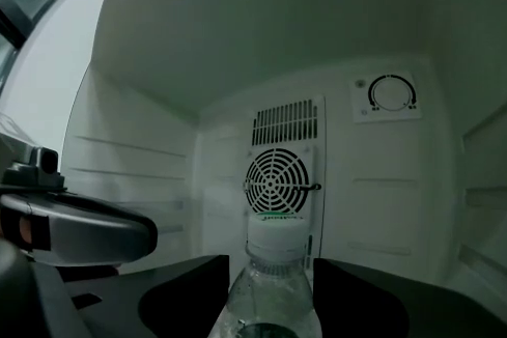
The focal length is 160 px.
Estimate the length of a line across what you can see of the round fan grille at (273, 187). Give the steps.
Real size ≈ 7.4 cm
Opposite edges: (250, 205), (304, 164)
Apparent size = sqrt((304 - 250)^2 + (205 - 164)^2) = 68 px
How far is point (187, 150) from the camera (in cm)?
24.7
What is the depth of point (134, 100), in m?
0.17
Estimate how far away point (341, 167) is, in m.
0.14
